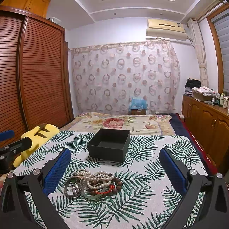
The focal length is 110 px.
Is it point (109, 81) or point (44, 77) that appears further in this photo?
point (109, 81)

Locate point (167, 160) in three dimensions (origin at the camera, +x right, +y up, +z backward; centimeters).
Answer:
(5.1, -4.4, -9.1)

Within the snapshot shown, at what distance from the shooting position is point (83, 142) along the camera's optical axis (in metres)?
0.47

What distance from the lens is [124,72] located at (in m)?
2.09

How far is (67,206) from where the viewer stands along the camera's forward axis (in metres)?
0.18

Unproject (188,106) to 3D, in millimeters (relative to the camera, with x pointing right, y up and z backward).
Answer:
(1428, 159, -1742)

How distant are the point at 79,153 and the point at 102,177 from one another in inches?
6.90

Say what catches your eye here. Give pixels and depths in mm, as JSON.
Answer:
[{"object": "yellow plush toy", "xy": [36, 139], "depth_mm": 612}, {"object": "open black box", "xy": [109, 144], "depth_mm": 440}, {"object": "leaf-print tablecloth", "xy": [151, 158], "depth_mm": 336}]

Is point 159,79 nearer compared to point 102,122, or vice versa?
point 102,122

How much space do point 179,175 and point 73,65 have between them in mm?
2628

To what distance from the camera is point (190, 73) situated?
1.78 meters

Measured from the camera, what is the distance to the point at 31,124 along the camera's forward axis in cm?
81.3

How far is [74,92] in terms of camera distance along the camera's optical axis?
238.6cm

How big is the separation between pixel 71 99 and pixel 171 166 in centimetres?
256.5

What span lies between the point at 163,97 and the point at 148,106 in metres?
0.39

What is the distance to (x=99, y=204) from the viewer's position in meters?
0.19

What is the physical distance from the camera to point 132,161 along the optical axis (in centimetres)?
33.7

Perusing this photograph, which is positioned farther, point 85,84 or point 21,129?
point 85,84
